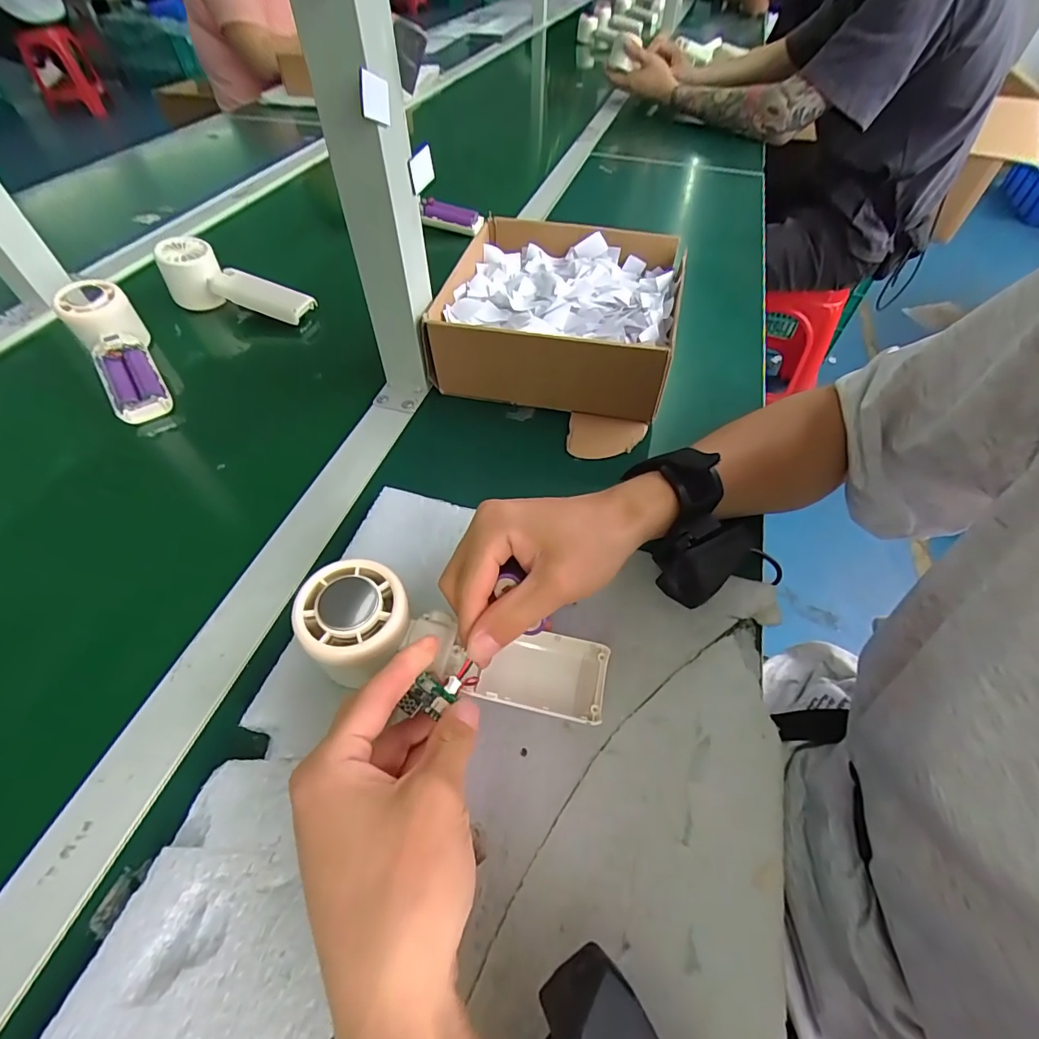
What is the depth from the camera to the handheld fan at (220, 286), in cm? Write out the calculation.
Edge pixels: (154, 248), (299, 324)
Actual size across the view ≈ 17.5 cm
Size in the image = √((299 - 154)² + (324 - 248)²) = 164 px
Focal length ≈ 480 px
Depth = focal length × actual size / size in the image = 480 × 17.5 / 164 = 51.2 cm
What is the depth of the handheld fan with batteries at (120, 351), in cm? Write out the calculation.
Edge pixels: (76, 280), (158, 419)
Actual size across the view ≈ 14.6 cm
Size in the image = √((158 - 76)² + (419 - 280)²) = 161 px
Depth = focal length × actual size / size in the image = 480 × 14.6 / 161 = 43.5 cm
